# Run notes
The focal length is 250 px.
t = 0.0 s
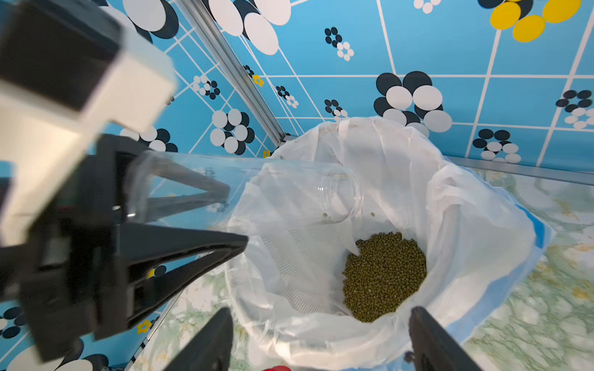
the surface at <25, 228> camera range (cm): 11.1
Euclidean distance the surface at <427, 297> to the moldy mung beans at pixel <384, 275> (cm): 27.4
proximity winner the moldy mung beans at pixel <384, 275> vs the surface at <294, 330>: surface at <294, 330>
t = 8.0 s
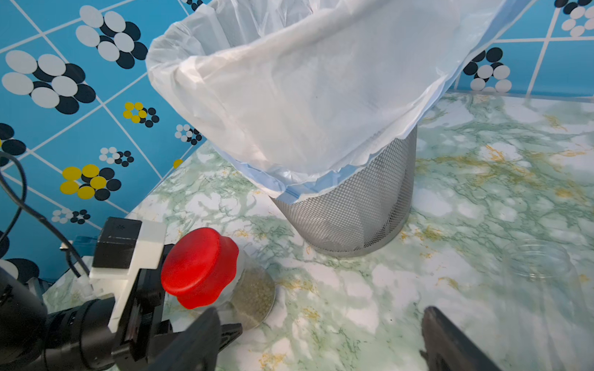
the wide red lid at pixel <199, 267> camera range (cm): 23.9
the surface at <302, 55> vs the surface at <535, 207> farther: surface at <535, 207>
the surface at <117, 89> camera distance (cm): 55.8
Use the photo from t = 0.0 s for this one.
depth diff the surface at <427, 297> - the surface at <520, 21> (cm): -14.4
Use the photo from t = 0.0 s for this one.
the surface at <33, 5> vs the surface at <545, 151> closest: surface at <33, 5>
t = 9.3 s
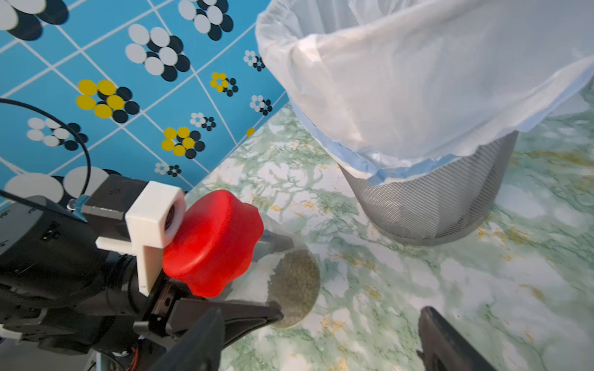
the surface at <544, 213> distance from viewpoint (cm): 27.1
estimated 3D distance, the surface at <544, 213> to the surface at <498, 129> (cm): 22.4
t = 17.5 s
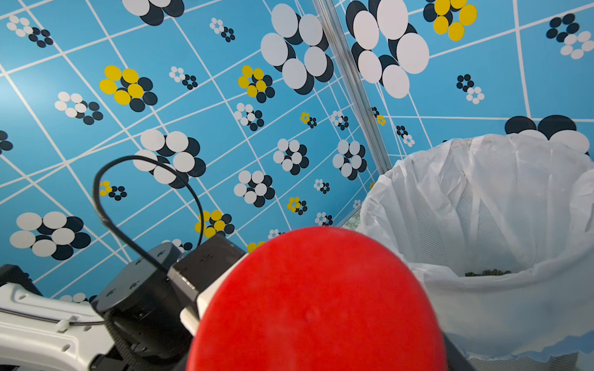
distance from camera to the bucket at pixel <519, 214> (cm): 32.0
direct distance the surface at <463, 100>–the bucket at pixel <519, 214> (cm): 30.6
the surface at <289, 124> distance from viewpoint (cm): 70.8
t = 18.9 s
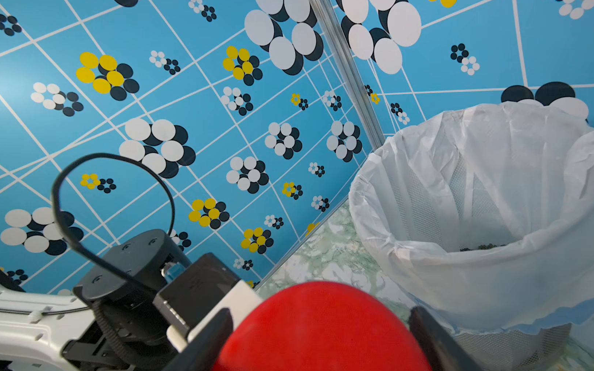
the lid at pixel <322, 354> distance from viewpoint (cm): 7.0
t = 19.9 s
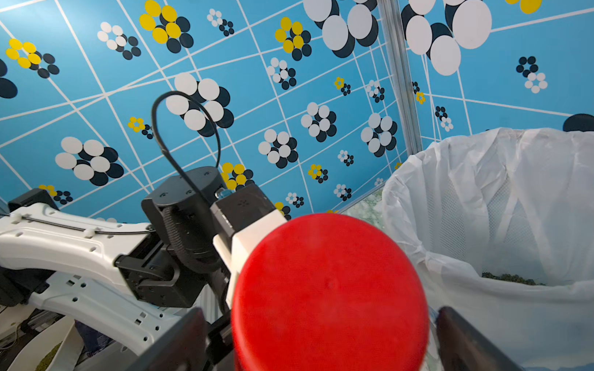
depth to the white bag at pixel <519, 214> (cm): 32.4
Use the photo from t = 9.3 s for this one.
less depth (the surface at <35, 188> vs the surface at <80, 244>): surface at <80, 244>
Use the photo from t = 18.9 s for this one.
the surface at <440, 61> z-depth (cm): 51.5
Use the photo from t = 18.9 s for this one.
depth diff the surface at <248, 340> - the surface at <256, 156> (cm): -61.3
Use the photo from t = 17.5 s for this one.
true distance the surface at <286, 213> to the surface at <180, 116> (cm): 37.2
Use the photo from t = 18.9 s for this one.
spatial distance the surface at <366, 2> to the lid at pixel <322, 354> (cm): 69.7
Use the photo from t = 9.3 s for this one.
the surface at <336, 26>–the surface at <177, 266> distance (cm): 28.7
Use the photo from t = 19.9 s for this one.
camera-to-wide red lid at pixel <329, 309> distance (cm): 7.3
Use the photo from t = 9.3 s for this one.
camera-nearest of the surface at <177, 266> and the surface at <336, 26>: surface at <177, 266>
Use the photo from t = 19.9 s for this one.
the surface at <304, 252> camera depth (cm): 8.5
